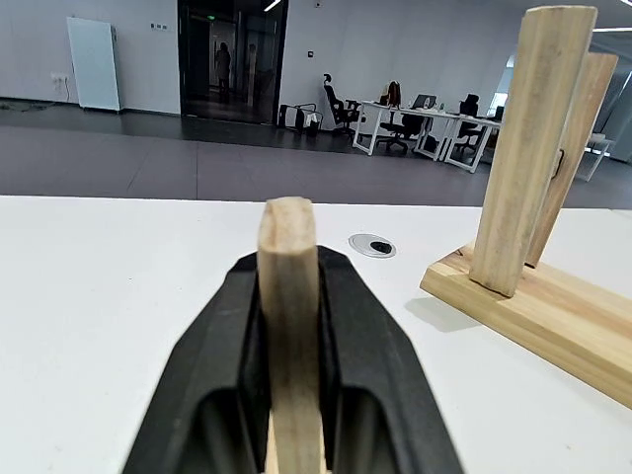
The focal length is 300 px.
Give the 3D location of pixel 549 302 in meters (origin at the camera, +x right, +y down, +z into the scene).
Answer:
(0.202, 0.046, 0.255)

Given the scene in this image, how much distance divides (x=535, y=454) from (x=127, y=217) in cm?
39.3

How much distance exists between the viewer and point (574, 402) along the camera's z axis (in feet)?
0.636

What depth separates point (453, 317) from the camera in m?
0.251

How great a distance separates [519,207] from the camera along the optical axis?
230 millimetres

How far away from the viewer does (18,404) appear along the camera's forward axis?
14.6 centimetres

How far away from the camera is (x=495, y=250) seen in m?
0.254

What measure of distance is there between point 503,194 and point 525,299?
9.5cm

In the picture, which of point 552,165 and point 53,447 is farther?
point 552,165

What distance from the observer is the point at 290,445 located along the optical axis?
0.080m

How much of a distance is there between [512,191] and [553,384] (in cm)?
14.0

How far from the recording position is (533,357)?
22.4cm

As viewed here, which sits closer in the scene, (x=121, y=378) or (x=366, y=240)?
(x=121, y=378)

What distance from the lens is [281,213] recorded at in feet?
0.251

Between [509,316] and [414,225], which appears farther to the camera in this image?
[414,225]

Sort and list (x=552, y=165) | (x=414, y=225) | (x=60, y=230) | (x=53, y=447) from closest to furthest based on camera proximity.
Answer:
(x=53, y=447) < (x=552, y=165) < (x=60, y=230) < (x=414, y=225)

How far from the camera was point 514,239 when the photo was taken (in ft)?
0.789

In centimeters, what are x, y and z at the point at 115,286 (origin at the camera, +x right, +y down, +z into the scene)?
(-15.3, 3.0, 23.2)

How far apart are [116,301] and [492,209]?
30.0 cm

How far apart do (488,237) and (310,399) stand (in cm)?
23.9

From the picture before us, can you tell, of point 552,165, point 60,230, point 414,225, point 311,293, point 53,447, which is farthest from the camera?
point 414,225

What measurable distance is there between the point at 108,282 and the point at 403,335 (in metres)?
0.249

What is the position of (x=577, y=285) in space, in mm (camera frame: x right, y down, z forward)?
(253, 36, 285)
